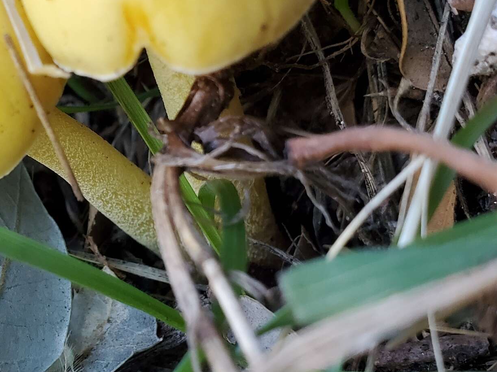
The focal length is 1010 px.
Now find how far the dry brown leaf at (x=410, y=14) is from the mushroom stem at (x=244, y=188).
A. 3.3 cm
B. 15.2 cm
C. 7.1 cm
A.
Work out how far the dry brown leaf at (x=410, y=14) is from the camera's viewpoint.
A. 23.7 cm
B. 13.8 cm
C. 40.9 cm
B.
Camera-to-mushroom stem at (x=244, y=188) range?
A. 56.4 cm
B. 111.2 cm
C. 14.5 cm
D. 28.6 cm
C.
